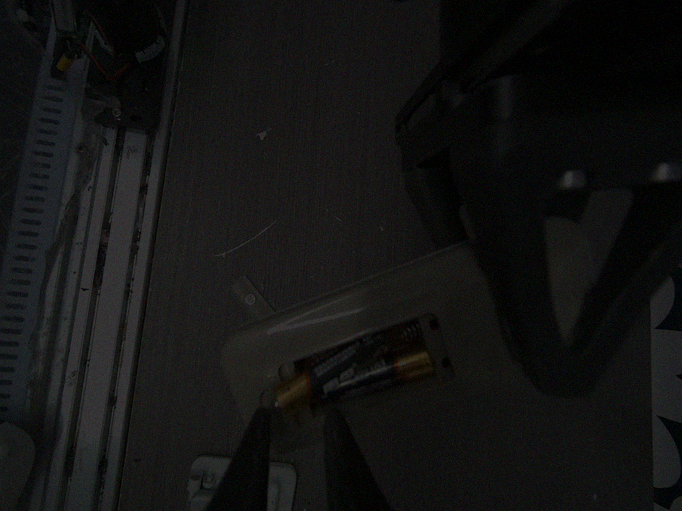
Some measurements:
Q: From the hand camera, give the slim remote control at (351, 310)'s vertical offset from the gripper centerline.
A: 0.028 metres up
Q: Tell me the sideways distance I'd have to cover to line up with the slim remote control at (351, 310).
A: 0.019 metres right
